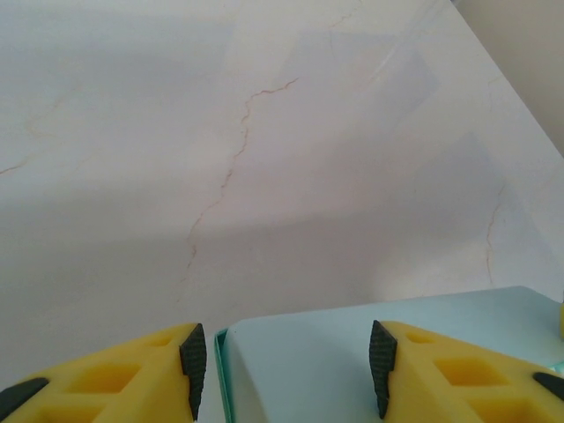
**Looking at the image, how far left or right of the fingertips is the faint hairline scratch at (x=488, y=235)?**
202 millimetres to the right

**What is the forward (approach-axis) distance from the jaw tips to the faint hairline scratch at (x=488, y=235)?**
231 millimetres

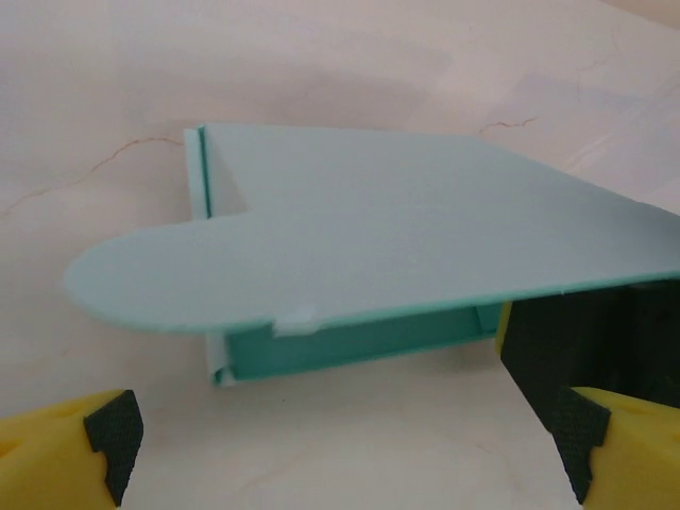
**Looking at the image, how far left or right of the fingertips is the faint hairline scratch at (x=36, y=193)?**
135 millimetres to the left

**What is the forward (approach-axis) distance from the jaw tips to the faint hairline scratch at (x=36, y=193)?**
104 millimetres

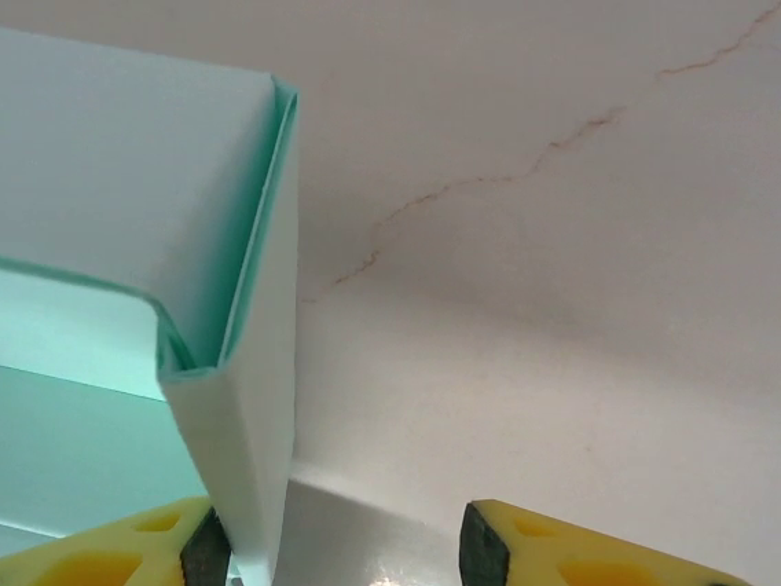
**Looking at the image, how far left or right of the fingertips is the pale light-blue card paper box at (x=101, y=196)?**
30 millimetres to the left

